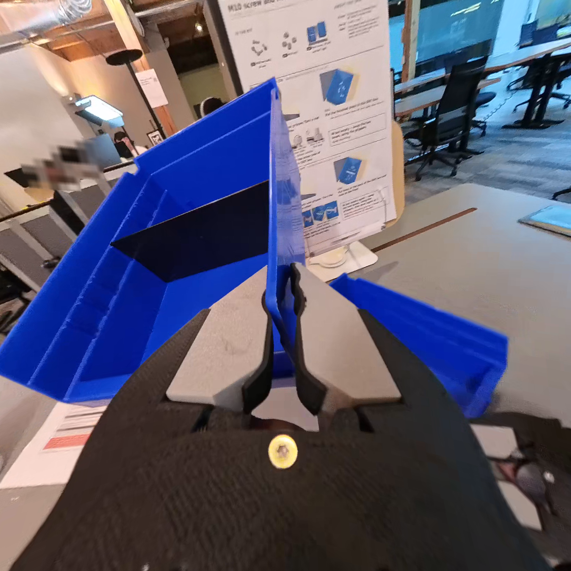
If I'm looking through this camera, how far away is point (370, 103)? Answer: 475 mm
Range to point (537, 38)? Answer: 3478 mm
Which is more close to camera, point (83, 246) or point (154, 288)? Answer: Point (83, 246)
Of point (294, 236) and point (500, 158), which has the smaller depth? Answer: Point (294, 236)
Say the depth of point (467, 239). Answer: 666 mm
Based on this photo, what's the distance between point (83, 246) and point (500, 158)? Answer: 3974 mm
